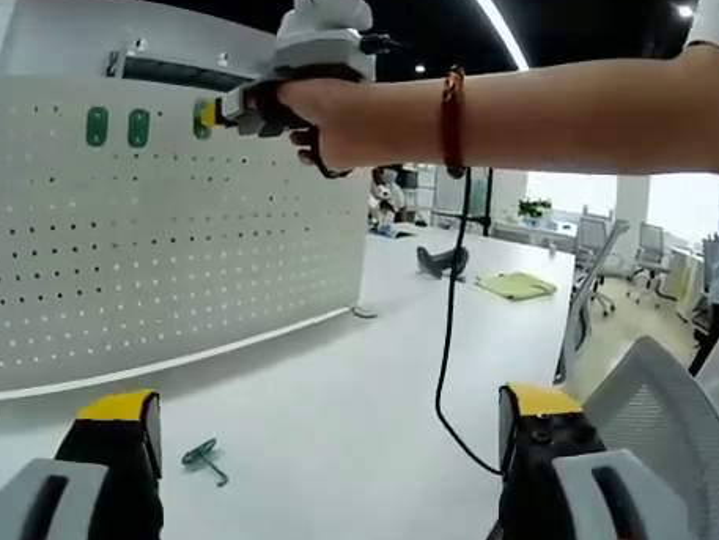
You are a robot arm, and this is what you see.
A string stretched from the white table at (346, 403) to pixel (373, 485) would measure 13.4 cm.
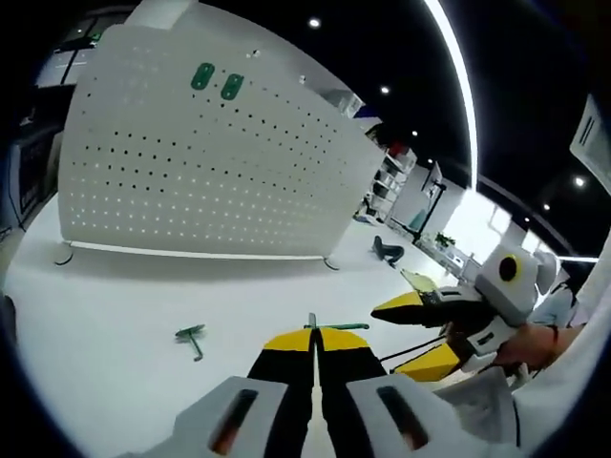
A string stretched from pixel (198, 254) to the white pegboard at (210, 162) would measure 18.8 cm.
